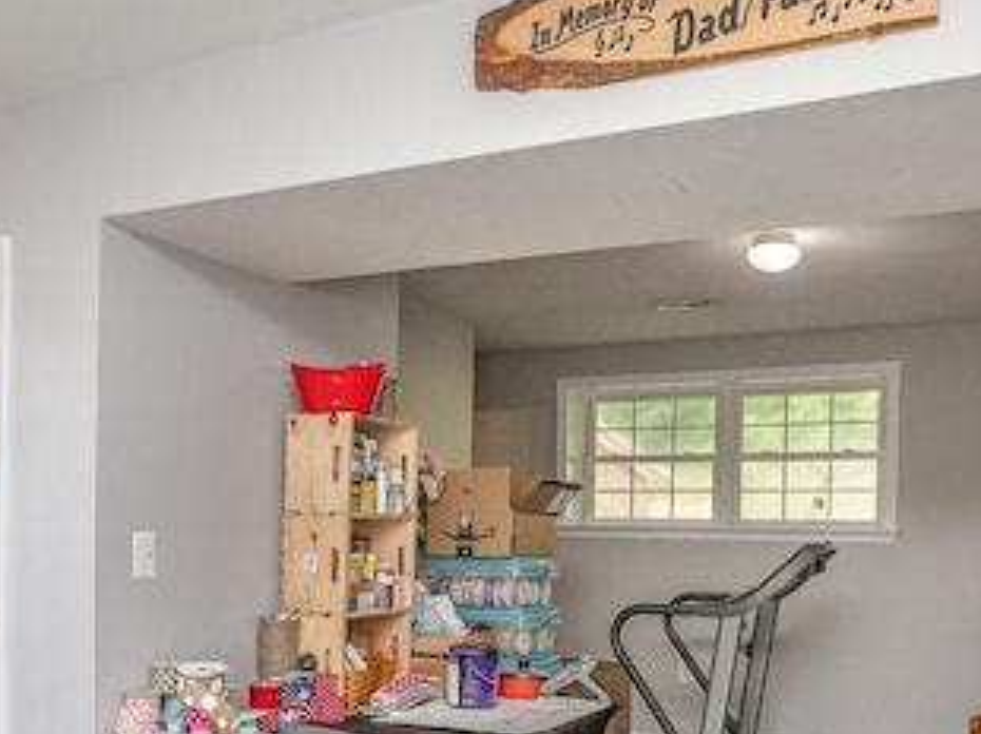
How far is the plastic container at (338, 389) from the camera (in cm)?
323.8
